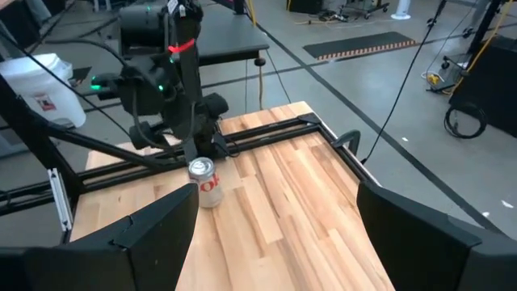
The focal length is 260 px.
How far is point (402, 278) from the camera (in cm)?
8.0
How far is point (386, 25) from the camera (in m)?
4.096
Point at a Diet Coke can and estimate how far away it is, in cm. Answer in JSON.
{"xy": [203, 176], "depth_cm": 57.8}
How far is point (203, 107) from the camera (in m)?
0.493
